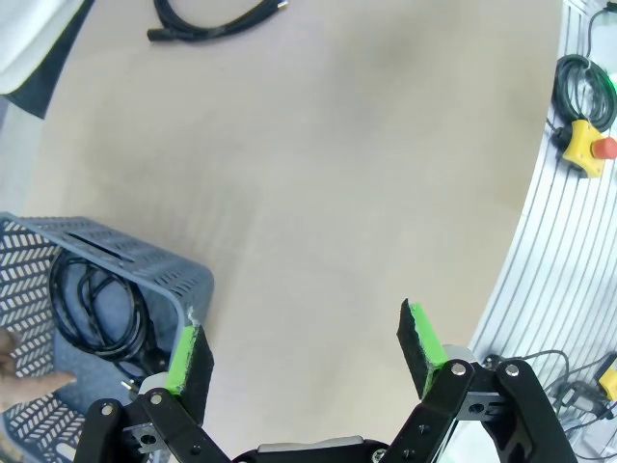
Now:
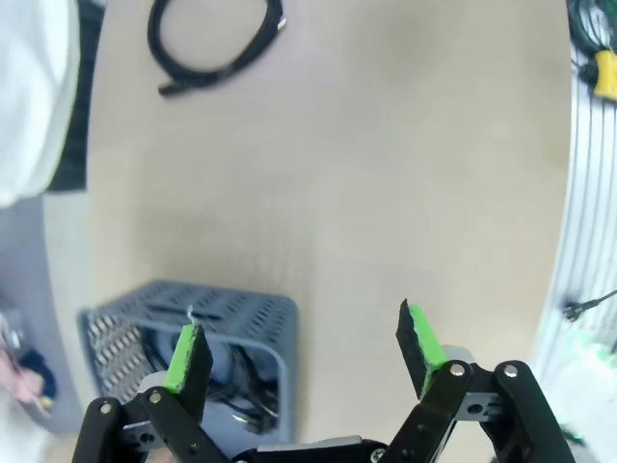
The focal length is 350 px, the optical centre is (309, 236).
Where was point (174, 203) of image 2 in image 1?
[124, 143]
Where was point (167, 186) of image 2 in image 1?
[123, 125]
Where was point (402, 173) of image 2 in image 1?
[353, 171]
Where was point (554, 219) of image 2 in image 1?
[495, 258]
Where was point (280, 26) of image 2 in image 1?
[280, 5]
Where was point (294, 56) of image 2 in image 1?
[284, 36]
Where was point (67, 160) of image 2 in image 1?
[40, 77]
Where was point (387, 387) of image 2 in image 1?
[287, 390]
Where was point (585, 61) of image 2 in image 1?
[561, 125]
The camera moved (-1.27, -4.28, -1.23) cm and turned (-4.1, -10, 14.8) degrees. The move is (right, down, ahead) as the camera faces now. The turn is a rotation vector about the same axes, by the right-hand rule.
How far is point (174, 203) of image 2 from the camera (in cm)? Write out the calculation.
In image 1: (124, 143)
Lens distortion: too large to triangulate
Depth ≈ 38.9 cm
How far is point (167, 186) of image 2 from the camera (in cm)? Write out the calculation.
In image 1: (123, 125)
Lens distortion: too large to triangulate
Depth ≈ 38.6 cm
